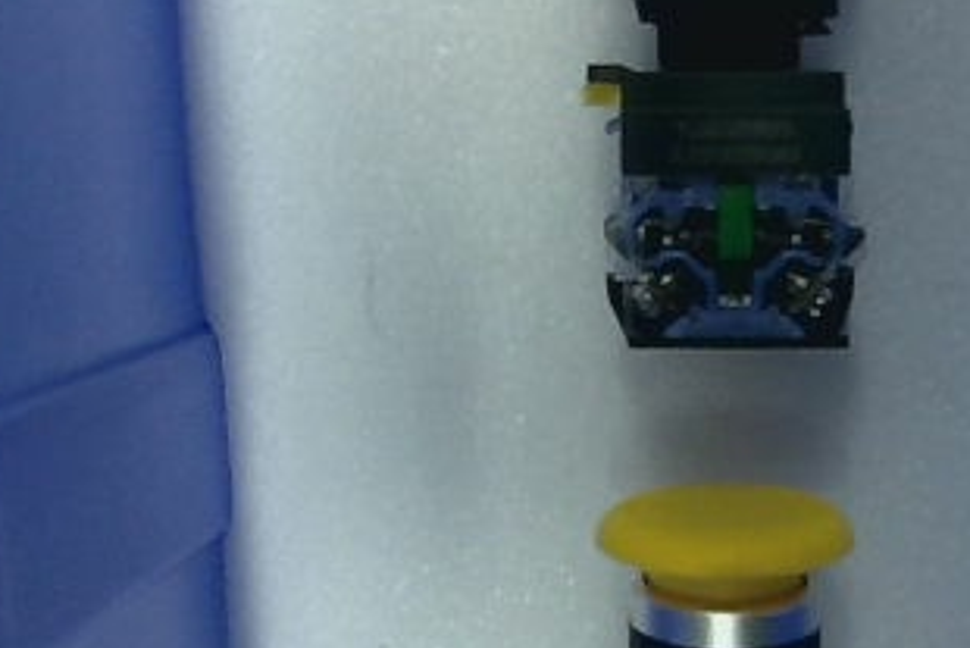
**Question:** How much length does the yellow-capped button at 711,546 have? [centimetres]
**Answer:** about 3.6 centimetres

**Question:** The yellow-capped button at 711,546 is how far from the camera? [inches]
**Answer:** about 8.2 inches

